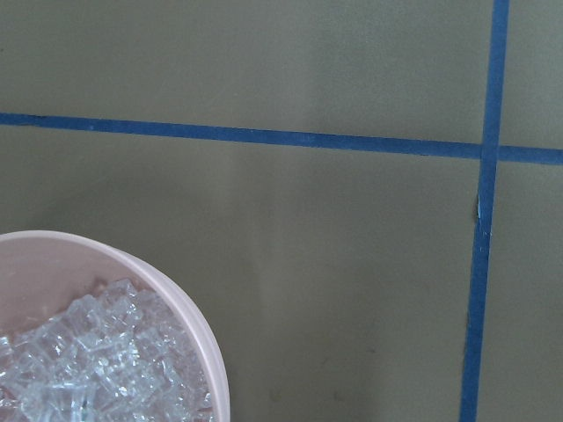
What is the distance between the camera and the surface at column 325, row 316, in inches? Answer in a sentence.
From the lens, the surface at column 325, row 316 is about 10.9 inches away.
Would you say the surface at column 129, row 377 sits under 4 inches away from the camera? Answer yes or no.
no
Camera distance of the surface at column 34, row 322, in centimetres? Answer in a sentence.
The surface at column 34, row 322 is at a depth of 28.2 centimetres.
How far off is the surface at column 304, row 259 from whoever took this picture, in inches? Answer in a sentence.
The distance from the camera to the surface at column 304, row 259 is 11.1 inches.
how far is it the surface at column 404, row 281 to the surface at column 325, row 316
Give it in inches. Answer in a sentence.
Taking depth into account, the surface at column 404, row 281 and the surface at column 325, row 316 are 2.3 inches apart.
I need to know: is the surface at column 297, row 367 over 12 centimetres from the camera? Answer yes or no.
yes
